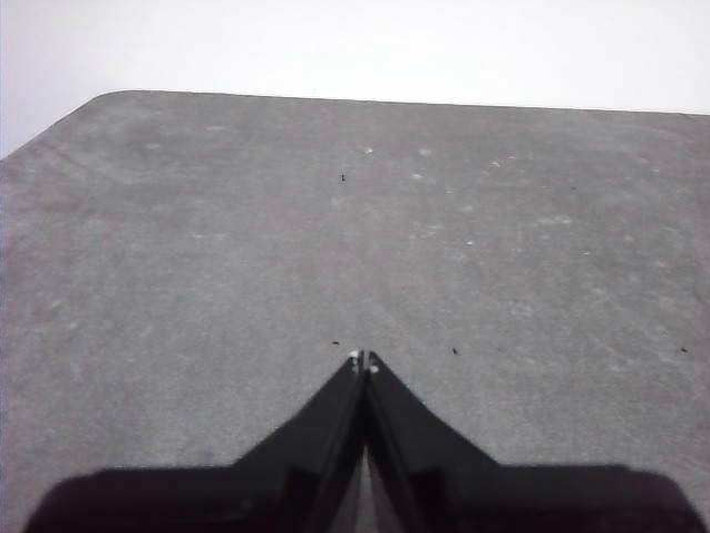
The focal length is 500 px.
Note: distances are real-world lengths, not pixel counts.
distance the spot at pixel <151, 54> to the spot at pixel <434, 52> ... 392 millimetres
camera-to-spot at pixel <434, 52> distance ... 713 millimetres
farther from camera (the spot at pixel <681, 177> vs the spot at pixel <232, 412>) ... The spot at pixel <681, 177>
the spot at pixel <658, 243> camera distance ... 435 millimetres
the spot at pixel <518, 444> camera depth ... 256 millimetres
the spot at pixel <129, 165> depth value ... 518 millimetres
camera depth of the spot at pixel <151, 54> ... 706 millimetres
